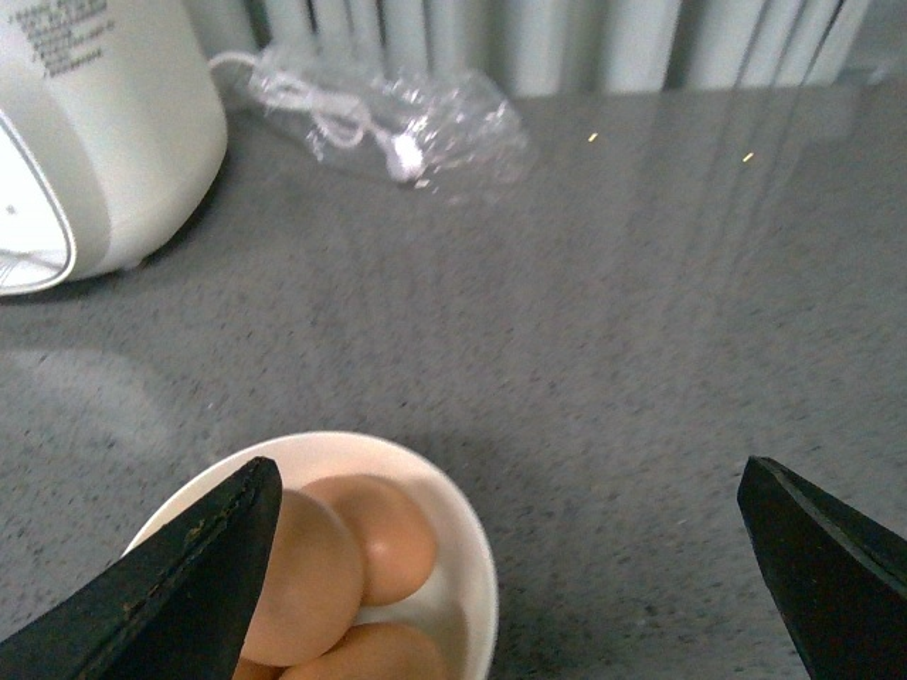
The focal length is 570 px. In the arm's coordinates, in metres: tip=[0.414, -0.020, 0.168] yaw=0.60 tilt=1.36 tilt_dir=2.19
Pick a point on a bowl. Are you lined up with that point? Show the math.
Bowl: pixel (455, 608)
Where the gripper would land if it went straight down: (500, 642)
Offset right in the image ≈ -0.013 m
Offset up in the image ≈ 0.018 m
Image right, in the arm's axes = (cos(yaw), sin(yaw)) = (cos(0.60), sin(0.60)) = (0.825, 0.565)
Image up, in the arm's axes = (-sin(yaw), cos(yaw)) = (-0.565, 0.825)
Move = offset right × image right + offset up × image up = -0.013 × (0.825, 0.565) + 0.018 × (-0.565, 0.825) = (-0.021, 0.008) m
Goal = tip + move = (0.414, -0.020) + (-0.021, 0.008) = (0.393, -0.012) m
Length of the move = √((-0.021)² + 0.008²) = 0.022 m
Lined up (within 0.02 m)? 0.022 ≥ 0.02, so no
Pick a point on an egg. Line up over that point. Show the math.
Egg: pixel (391, 530)
Where the gripper would land if it went straight down: (500, 642)
Offset right in the image ≈ -0.034 m
Offset up in the image ≈ 0.038 m
Image right, in the arm's axes = (cos(yaw), sin(yaw)) = (cos(0.60), sin(0.60)) = (0.825, 0.565)
Image up, in the arm's axes = (-sin(yaw), cos(yaw)) = (-0.565, 0.825)
Move = offset right × image right + offset up × image up = -0.034 × (0.825, 0.565) + 0.038 × (-0.565, 0.825) = (-0.050, 0.012) m
Goal = tip + move = (0.414, -0.020) + (-0.050, 0.012) = (0.364, -0.008) m
Length of the move = √((-0.050)² + 0.012²) = 0.051 m
Lined up before moving (within 0.02 m)? 0.051 ≥ 0.02, so no
